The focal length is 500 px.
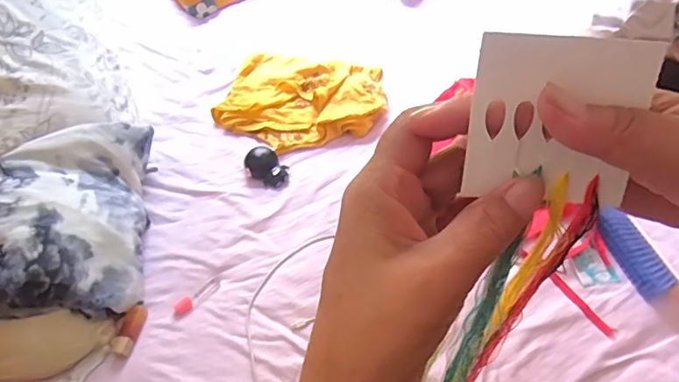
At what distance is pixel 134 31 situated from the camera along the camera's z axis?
1280 mm

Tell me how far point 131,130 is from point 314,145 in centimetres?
34.8

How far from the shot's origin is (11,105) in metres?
0.914

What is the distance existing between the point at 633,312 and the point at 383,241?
2.591 feet

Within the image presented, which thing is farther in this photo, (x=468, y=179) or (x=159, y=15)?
(x=159, y=15)

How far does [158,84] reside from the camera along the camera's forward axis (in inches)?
45.75

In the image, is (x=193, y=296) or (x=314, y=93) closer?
(x=193, y=296)

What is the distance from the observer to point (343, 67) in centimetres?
114.0

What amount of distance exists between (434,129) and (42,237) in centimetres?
75.3

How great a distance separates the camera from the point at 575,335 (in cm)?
81.0

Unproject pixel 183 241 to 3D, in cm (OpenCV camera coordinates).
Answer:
(-28.0, 9.0, 90.0)

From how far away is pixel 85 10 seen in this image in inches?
43.81

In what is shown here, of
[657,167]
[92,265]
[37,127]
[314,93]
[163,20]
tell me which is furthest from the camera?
[163,20]

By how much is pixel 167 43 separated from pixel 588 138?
1242mm

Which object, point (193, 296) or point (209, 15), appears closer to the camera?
point (193, 296)

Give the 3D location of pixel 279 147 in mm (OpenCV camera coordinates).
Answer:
(-122, -88, 1013)

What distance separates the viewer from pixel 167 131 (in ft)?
3.541

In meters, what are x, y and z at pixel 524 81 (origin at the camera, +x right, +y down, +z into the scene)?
(0.069, -0.041, 0.187)

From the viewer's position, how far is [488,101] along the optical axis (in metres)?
0.192

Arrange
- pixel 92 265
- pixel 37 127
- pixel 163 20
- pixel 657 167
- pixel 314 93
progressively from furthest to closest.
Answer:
pixel 163 20 > pixel 314 93 > pixel 37 127 > pixel 92 265 > pixel 657 167

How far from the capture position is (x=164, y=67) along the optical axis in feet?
3.951

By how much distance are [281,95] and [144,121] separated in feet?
0.980

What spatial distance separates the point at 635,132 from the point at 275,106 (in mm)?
963
